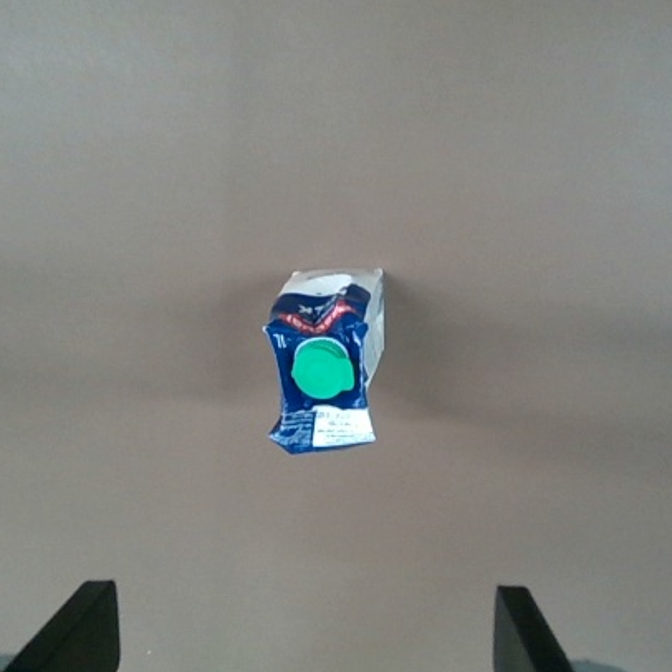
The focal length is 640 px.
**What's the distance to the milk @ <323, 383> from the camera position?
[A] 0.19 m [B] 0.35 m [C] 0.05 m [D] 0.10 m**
[B] 0.35 m

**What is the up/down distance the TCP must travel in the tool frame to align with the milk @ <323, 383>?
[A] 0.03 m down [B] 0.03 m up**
[B] 0.03 m up

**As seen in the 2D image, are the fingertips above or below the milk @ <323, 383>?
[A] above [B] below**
[B] below

